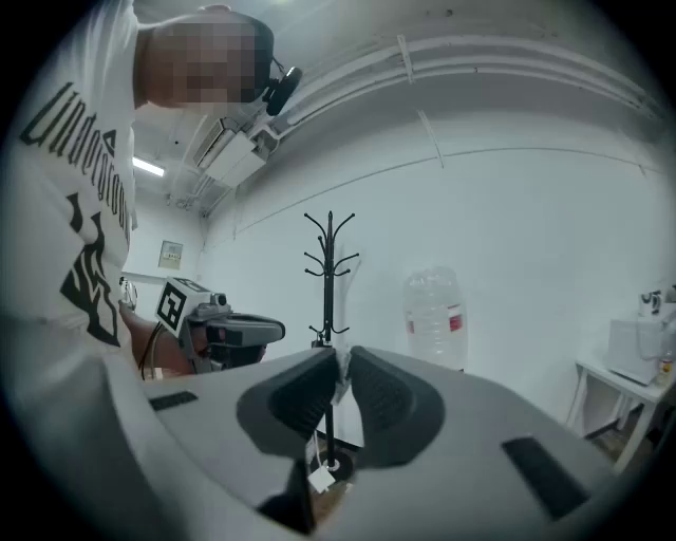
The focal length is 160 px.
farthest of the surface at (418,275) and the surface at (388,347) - The surface at (388,347).
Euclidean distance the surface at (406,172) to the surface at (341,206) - 0.548m.
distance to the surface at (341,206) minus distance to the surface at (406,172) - 0.228m.
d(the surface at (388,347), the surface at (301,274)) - 0.858m.
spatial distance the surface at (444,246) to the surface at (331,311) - 0.746m.
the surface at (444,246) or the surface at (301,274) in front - The surface at (444,246).
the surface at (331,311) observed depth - 0.879m.
